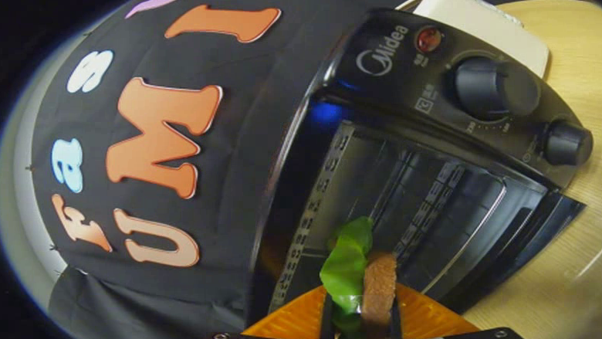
The distance between the lens and the spot at column 268, row 278 is 13.5 cm.
Weighing the spot at column 154, row 203 against the spot at column 245, row 69 for camera distance, the nearer is the spot at column 245, row 69.
Of the spot at column 231, row 130 and the spot at column 514, row 109, the shallower in depth is the spot at column 514, row 109.
The depth of the spot at column 435, row 29 is 8.6 cm.
Looking through the camera, the spot at column 510, row 65 is about 7.3 cm away.
Taking depth into account, the spot at column 245, row 69 and the spot at column 514, row 109 are 50.3 cm apart.
